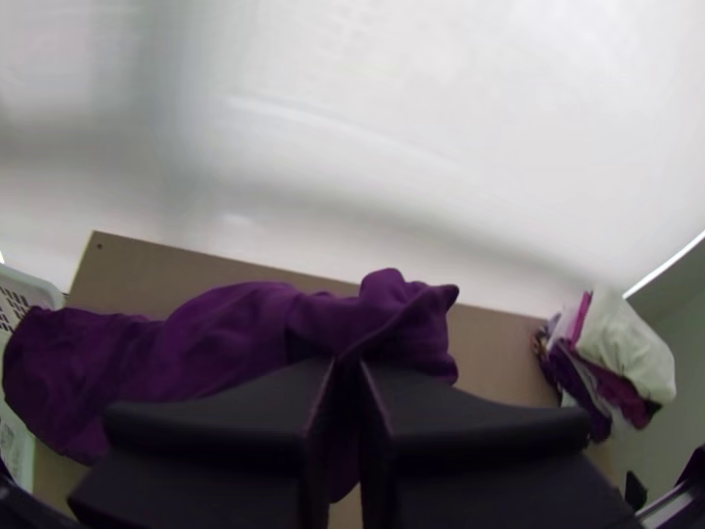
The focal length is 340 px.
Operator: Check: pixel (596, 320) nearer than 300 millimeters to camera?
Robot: No.
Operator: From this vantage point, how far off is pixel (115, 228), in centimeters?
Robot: That's 48.9 centimeters.
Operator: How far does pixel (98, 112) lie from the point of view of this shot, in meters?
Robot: About 0.313 meters.
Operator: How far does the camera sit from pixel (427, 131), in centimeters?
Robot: 42.0 centimeters, roughly.
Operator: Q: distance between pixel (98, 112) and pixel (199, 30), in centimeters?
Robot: About 18.0 centimeters.
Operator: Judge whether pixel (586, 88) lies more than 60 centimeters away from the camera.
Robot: No.
